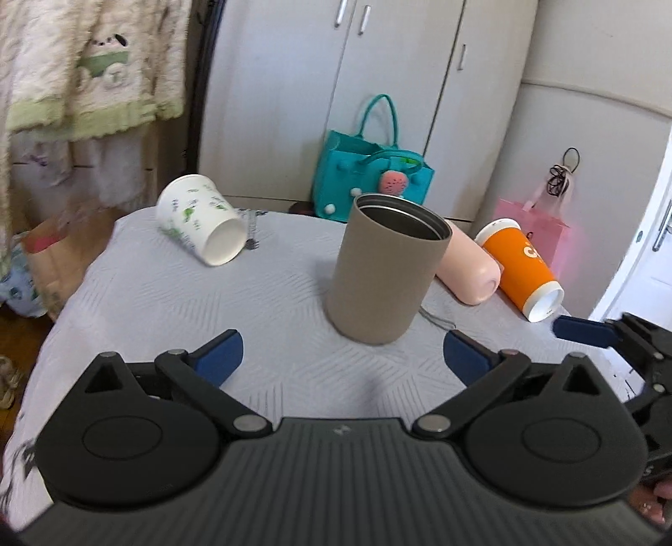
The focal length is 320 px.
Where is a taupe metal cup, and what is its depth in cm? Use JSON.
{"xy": [384, 269], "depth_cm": 20.7}
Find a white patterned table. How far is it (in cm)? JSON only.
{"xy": [167, 303], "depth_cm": 22.5}
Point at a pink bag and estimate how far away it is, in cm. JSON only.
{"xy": [534, 227], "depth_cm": 85.6}
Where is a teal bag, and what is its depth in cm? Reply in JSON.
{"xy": [370, 177], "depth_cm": 76.1}
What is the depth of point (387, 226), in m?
0.244
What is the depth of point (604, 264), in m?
0.647
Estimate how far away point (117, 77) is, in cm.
38.3
